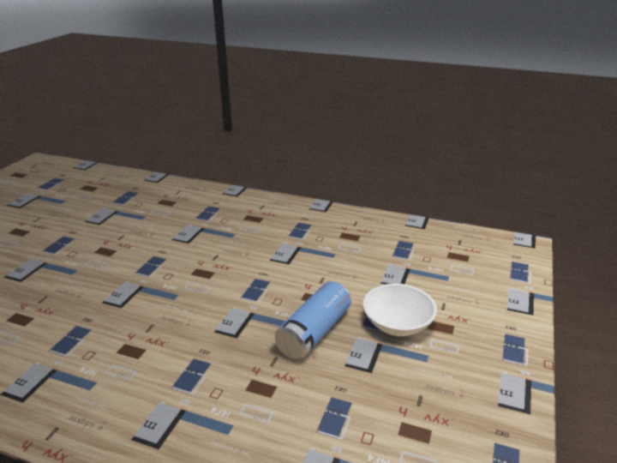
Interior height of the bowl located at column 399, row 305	1.0 inches
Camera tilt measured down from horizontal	31 deg
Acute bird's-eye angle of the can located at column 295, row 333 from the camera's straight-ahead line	33 deg
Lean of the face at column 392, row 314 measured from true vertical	90 deg
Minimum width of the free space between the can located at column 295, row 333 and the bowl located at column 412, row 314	0.8 inches
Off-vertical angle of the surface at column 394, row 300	41 deg
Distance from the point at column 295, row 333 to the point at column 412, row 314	8.0 inches
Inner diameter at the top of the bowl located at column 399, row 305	3.9 inches
